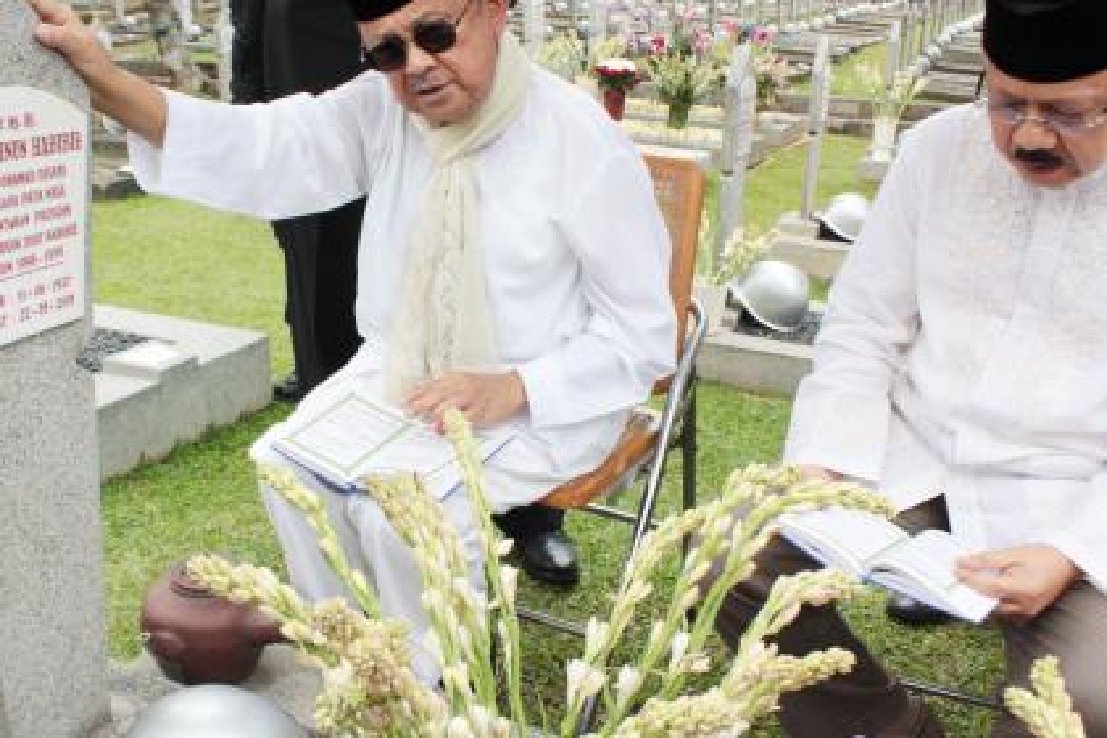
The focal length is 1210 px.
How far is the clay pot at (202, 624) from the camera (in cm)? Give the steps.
Endpoints: (144, 598), (256, 668)
Actual span ≈ 28.6 cm
Apparent span = √((256 - 144)² + (668 - 598)²) = 132 px
Distance from the camera = focal length × actual span / apparent span = 1210 × 28.6 / 132 = 262.2 cm
